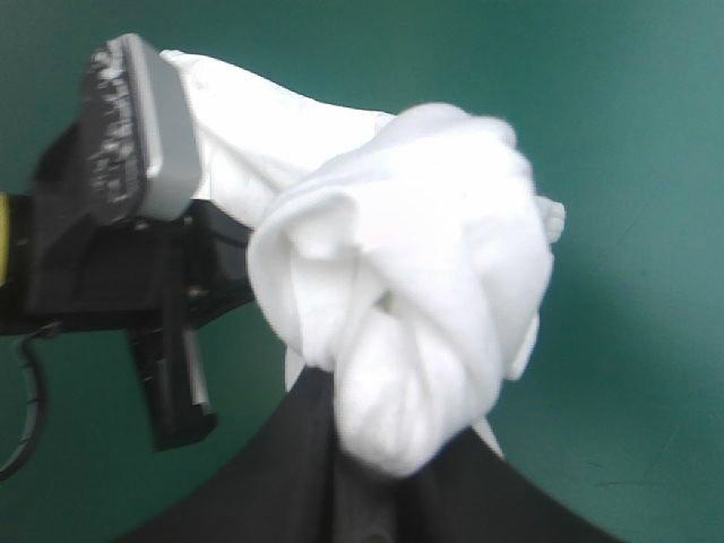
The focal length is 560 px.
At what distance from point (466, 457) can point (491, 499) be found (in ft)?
0.035

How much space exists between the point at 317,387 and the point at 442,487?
0.113 feet

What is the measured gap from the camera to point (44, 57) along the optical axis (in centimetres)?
61.3

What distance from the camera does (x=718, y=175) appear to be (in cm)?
28.7

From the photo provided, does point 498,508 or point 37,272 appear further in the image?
point 37,272

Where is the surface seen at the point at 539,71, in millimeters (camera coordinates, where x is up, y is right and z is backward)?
(106, 109, -344)

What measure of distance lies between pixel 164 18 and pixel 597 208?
16.79 inches

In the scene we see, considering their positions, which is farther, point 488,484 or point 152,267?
point 152,267

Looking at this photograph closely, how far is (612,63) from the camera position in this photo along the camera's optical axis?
32.4 centimetres

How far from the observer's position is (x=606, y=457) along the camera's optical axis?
0.937 feet

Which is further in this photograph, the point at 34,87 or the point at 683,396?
the point at 34,87

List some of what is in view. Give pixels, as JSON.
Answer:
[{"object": "T-shirt", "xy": [406, 294]}]

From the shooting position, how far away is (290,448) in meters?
0.081

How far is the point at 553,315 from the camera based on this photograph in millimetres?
312

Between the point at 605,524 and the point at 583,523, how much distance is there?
260mm

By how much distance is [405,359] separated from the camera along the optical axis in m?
0.089

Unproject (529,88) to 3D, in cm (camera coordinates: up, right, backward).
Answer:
(9.6, 10.4, -34.4)

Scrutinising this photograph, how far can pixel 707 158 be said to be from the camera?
0.291 m
